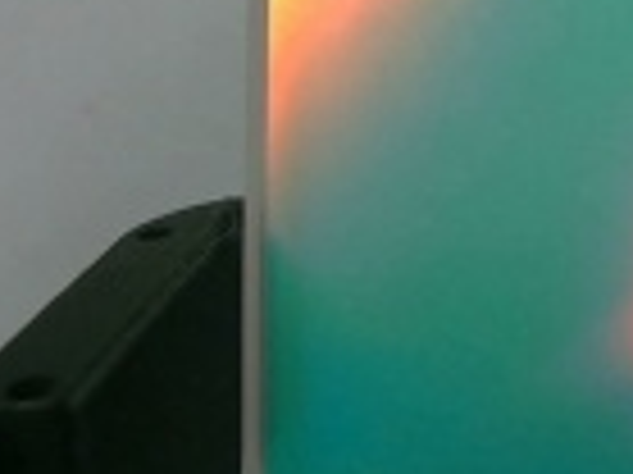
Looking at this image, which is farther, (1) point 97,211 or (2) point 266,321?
(1) point 97,211

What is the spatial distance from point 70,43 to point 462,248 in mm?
173

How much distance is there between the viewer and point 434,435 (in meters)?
0.076

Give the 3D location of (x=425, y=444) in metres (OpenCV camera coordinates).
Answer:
(0.009, 0.016, 0.076)

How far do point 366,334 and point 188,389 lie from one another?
0.050ft

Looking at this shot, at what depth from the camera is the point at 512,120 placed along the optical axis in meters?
0.075

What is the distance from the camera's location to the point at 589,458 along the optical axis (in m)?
0.073

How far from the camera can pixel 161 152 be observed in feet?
0.704

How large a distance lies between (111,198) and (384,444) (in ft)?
0.473

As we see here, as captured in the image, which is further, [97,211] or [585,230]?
[97,211]

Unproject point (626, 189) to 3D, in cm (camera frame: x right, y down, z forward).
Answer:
(2.4, -0.4, 7.3)

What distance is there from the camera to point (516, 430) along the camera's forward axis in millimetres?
74

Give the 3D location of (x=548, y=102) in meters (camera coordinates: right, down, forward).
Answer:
(0.018, -0.010, 0.074)

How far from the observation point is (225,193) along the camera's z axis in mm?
208

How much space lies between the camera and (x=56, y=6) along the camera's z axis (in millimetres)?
236

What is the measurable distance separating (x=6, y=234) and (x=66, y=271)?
0.015 metres

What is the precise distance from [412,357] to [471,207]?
12mm

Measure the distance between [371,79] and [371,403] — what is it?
0.99 inches

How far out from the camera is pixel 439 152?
0.077 meters

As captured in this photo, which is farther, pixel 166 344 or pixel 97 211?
pixel 97 211

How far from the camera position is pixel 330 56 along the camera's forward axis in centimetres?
8.0
